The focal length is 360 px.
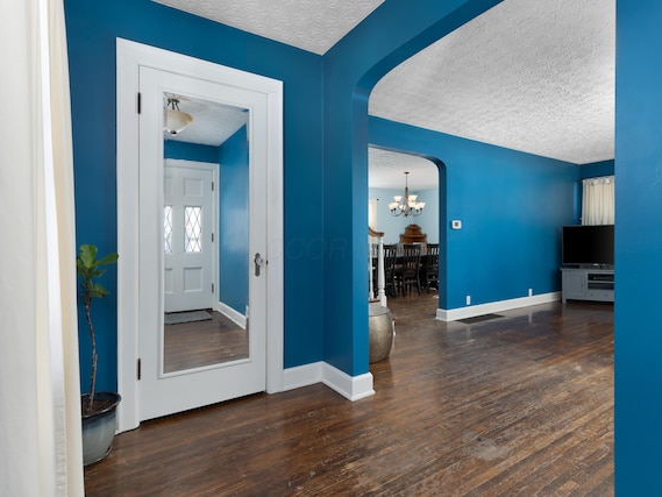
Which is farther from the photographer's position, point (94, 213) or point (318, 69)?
point (318, 69)

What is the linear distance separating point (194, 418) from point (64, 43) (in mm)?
2016

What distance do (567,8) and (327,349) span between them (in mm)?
2806

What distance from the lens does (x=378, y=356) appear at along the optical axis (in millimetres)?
3207

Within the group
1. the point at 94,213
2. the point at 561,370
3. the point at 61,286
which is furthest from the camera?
the point at 561,370

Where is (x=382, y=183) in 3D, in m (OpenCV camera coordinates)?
(1.39, -1.76, 9.62)

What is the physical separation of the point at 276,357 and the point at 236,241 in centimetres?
88

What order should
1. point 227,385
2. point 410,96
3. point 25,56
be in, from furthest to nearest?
point 410,96 → point 227,385 → point 25,56

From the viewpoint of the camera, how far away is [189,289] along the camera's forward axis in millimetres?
2364

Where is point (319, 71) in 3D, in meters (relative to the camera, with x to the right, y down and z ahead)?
(-0.09, -1.39, 2.82)

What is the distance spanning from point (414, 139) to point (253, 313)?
3.18m

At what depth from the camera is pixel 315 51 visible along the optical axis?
2769mm

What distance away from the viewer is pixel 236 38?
2.47 metres

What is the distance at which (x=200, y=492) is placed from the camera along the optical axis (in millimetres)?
1573

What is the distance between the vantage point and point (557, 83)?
3.29m

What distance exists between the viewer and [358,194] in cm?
254

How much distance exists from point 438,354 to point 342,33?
286 cm

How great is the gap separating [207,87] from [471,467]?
2.66 meters

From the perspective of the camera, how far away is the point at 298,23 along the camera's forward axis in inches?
94.3

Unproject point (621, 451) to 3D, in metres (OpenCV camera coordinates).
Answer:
(0.96, 0.67, 1.16)

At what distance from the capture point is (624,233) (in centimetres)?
115

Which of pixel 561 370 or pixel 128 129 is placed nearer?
pixel 128 129

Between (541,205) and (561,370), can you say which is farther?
(541,205)
